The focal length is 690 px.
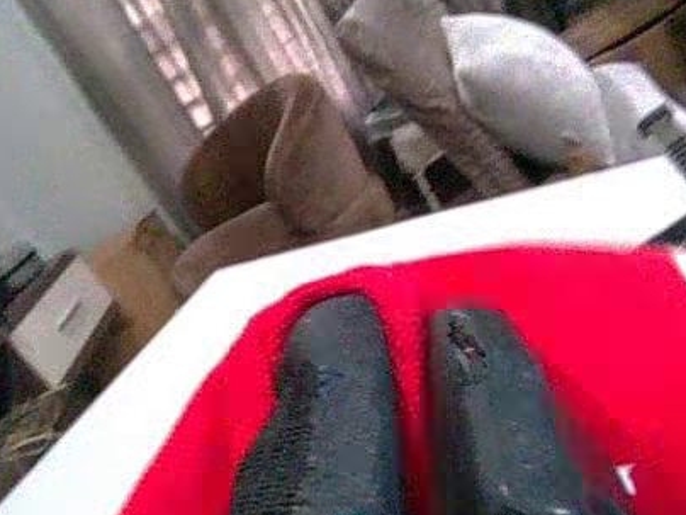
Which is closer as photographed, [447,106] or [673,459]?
[673,459]

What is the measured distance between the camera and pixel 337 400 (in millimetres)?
67

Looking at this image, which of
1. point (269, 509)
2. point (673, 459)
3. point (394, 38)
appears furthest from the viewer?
point (394, 38)

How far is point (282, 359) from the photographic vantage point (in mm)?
81

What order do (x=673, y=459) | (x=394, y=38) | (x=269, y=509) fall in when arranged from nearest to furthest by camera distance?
(x=269, y=509) → (x=673, y=459) → (x=394, y=38)

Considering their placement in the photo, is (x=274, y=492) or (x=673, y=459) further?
(x=673, y=459)

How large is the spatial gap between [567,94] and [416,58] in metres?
0.220

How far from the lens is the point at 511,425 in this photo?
6.3 cm

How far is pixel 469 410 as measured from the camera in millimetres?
65

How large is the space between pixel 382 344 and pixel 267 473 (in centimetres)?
2.3

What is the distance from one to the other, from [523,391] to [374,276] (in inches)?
1.19

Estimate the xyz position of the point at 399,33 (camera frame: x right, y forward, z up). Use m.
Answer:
(0.084, 1.029, 0.331)

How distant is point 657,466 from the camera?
0.298 feet

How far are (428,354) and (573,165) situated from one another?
0.975m

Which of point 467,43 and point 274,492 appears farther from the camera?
point 467,43

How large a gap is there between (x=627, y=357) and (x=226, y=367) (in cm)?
5.8

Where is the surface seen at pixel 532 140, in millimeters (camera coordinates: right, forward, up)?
(269, 984, 166)

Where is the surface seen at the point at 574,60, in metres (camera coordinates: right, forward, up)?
(0.349, 1.045, 0.296)

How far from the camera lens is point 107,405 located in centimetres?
71.8

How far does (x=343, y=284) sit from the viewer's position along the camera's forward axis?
3.64 inches

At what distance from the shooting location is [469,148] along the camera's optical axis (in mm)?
990

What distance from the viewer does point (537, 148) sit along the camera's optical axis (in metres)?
0.988
